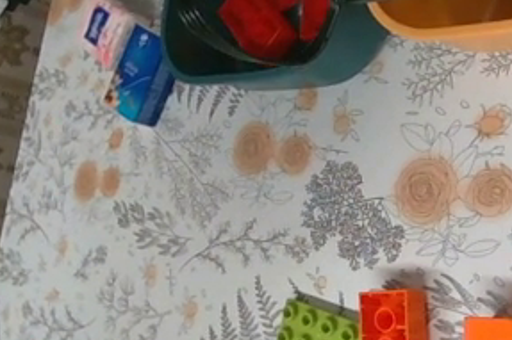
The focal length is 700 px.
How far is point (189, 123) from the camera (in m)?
0.558
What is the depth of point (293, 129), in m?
0.481
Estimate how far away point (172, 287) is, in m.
0.540
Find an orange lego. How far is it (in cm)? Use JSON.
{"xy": [393, 315], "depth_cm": 38.0}
